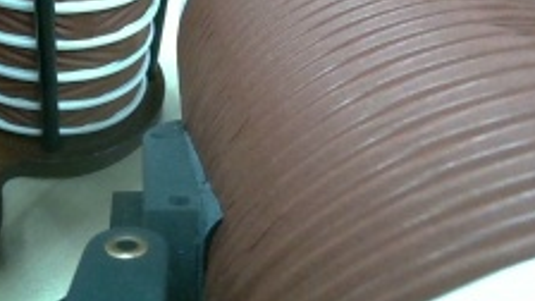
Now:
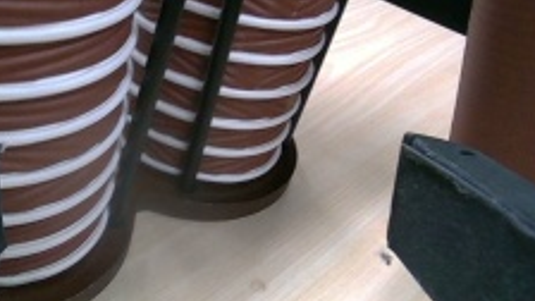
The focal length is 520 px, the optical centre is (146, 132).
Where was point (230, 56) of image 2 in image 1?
[57, 10]
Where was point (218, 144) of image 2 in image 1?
[73, 97]
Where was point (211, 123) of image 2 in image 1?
[58, 80]
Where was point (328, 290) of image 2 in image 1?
hidden
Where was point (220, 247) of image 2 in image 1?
[98, 197]
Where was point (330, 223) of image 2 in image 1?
hidden
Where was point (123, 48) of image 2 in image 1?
out of view
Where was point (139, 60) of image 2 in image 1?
out of view
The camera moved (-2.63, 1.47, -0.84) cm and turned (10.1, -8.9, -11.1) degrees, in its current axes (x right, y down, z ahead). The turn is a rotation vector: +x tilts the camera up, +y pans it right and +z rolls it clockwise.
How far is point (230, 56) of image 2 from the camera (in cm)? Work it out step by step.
Same point in image 1: (57, 10)
Lens distortion: small
Without the rotation = (57, 10) rotated by (-10.1, 8.9, 11.1) degrees = (155, 98)
Parallax in x = 155 - 230 = -75 px
Pixels from centre = 155 - 146 = 9 px
Depth = (focal length * move right - pixels from centre * move ahead) / parallax = (520 * (-2.63) - 9 * (-0.84)) / (-75) = (-1367.6 - (-7.56)) / (-75) = -1360.04 / (-75) = 18.1 cm
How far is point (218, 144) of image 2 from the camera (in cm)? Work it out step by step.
Same point in image 1: (73, 97)
Lens distortion: small
Without the rotation = (73, 97) rotated by (-10.1, 8.9, 11.1) degrees = (153, 183)
Parallax in x = 153 - 218 = -65 px
Pixels from centre = 153 - 146 = 7 px
Depth = (focal length * move right - pixels from centre * move ahead) / parallax = (520 * (-2.63) - 7 * (-0.84)) / (-65) = (-1367.6 - (-5.88)) / (-65) = -1361.72 / (-65) = 20.9 cm
